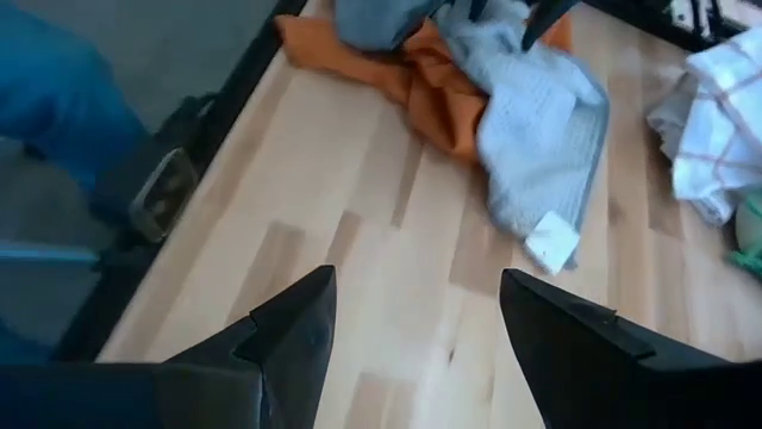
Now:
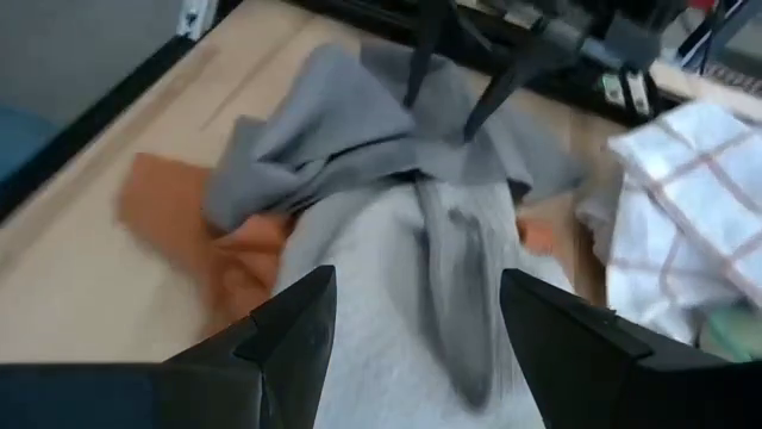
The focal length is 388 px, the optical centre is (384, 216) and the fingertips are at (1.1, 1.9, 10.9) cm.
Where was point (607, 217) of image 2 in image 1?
[679, 121]
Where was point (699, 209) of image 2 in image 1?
[754, 114]
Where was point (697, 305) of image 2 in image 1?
[738, 189]
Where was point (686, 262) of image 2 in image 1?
[736, 156]
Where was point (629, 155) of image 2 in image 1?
[704, 69]
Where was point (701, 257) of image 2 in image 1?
[749, 153]
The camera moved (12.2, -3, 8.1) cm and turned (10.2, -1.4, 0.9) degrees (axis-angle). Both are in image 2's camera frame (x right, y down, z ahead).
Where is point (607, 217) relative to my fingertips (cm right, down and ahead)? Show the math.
Same point in image 1: (679, 121)
Lens distortion: small
Without the rotation = (679, 121) rotated by (-10.2, 1.4, -0.9) degrees = (685, 186)
Parallax in x = 685 − 607 = 78 px
Pixels from centre = 685 − 384 = 301 px
Depth = (focal length × move right − pixels from centre × move ahead) ÷ parallax = (388 × 12.2 − 301 × 8.1) ÷ 78 = (4733.6 − 2438.1) ÷ 78 = 2295.5 ÷ 78 = 29.4 cm
Right of the camera ≈ 17.1 cm
Down from the camera ≈ 0.1 cm
Offset = (right, down, depth) − fingertips = (17.1, 0.1, 29.4) − (1.1, 1.9, 10.9) = (16.0, -1.8, 18.5) cm
Between the fingers? no
